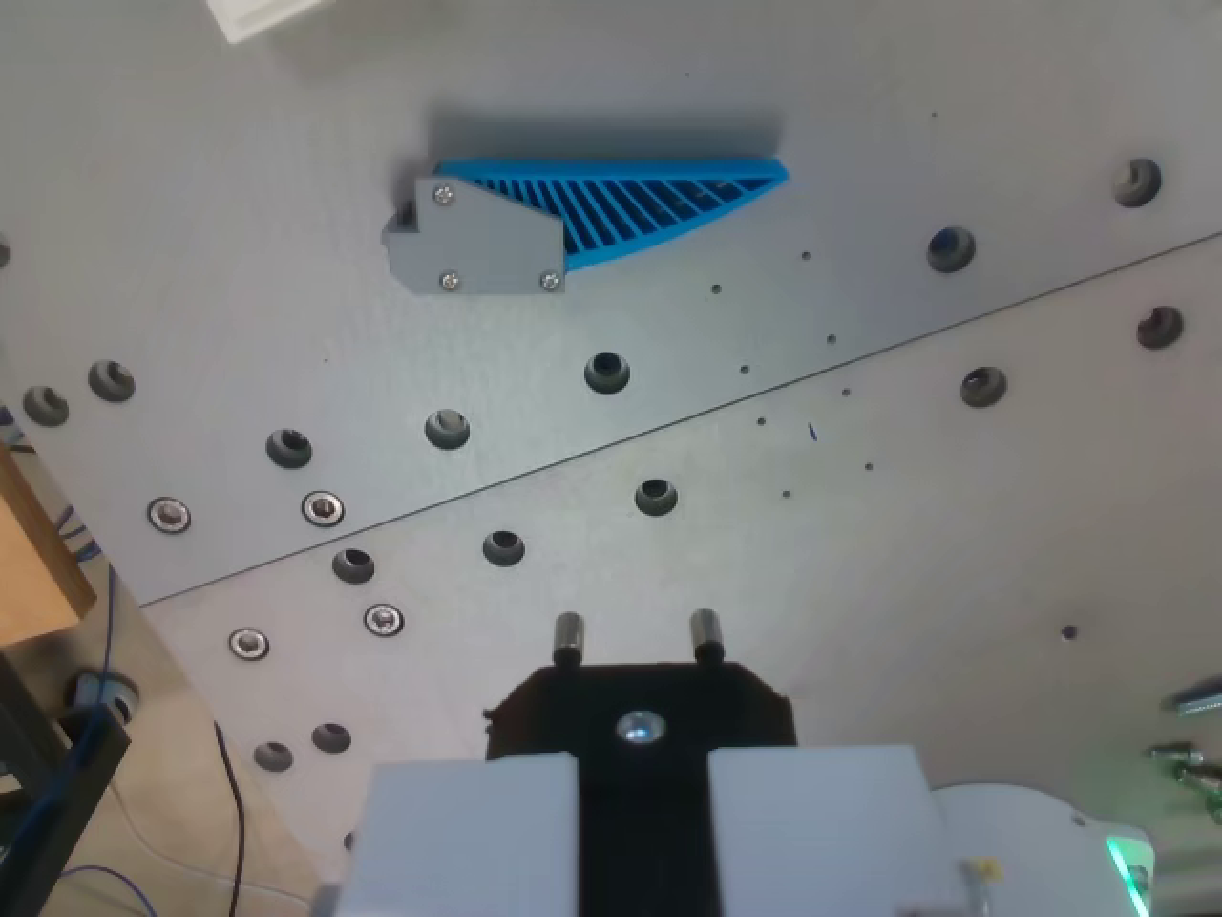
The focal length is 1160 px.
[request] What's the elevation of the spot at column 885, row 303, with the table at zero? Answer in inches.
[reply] 0.0 inches
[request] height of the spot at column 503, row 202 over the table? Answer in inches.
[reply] 1.6 inches
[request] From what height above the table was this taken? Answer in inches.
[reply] 17.2 inches
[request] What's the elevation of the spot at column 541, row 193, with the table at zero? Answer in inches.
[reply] 1.1 inches
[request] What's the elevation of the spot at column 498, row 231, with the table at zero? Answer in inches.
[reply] 1.6 inches
